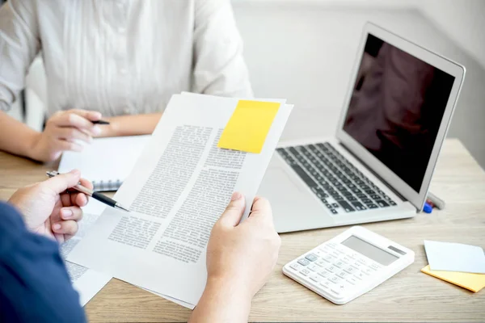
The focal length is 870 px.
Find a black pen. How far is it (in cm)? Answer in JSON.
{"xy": [93, 194], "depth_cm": 123.3}
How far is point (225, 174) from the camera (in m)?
1.193
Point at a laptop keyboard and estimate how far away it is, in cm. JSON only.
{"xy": [334, 178], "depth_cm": 138.4}
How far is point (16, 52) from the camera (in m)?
1.590
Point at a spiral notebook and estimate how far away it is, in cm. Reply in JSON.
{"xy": [106, 161], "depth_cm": 141.9}
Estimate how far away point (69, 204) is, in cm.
125.3
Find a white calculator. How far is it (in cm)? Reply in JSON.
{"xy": [349, 265], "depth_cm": 117.9}
